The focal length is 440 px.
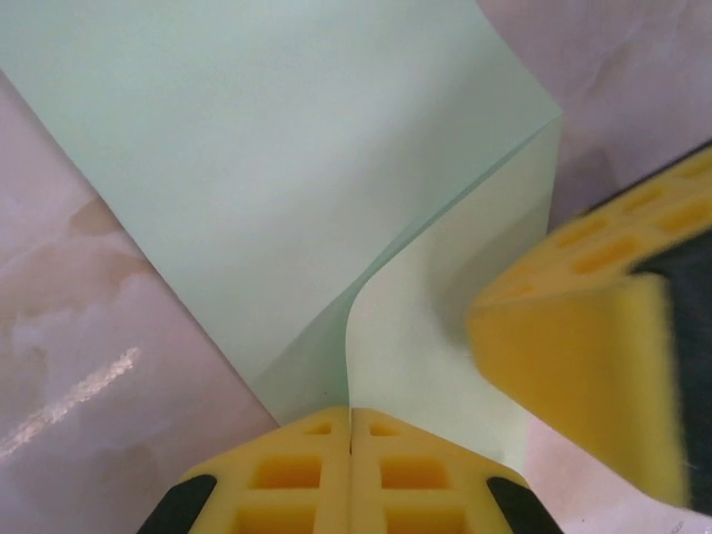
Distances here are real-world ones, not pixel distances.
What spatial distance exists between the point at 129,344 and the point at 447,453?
62 millimetres

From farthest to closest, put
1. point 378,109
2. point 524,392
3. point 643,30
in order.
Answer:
point 643,30
point 378,109
point 524,392

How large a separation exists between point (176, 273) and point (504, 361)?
65 mm

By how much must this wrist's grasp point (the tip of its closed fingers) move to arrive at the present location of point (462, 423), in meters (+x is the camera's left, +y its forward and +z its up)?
(-0.026, 0.009, -0.002)

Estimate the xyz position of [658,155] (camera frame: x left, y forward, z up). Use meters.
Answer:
(-0.088, 0.123, 0.033)

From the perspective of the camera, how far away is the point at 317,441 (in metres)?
0.075

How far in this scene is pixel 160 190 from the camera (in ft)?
0.281

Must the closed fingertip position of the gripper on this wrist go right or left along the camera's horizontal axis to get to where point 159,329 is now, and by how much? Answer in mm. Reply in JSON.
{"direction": "left", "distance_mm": 38}

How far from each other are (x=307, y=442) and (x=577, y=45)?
4.70 inches

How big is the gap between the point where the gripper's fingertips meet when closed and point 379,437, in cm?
1.8

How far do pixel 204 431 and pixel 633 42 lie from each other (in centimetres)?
14.9

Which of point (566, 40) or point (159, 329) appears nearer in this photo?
point (159, 329)

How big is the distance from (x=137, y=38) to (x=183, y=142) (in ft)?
0.071

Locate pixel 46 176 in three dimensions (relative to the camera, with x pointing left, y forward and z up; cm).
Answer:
(5.6, 8.0, 1.7)

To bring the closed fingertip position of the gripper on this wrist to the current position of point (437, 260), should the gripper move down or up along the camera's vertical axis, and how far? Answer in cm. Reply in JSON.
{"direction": "up", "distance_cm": 3.7}

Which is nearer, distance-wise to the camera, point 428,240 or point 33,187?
point 33,187

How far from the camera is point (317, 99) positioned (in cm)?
9.5

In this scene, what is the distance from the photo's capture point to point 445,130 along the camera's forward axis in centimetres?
10.3

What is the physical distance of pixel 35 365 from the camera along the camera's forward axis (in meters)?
0.079

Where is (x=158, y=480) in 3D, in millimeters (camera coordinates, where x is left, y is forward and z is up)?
(37, 85, -41)

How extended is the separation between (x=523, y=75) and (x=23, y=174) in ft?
0.371

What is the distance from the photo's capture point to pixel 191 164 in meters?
0.087

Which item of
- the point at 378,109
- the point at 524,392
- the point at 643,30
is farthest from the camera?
the point at 643,30

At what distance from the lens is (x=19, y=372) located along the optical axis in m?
0.079

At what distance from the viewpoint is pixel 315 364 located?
0.307 feet

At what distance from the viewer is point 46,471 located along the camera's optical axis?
0.080 m

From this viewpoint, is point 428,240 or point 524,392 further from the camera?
point 428,240
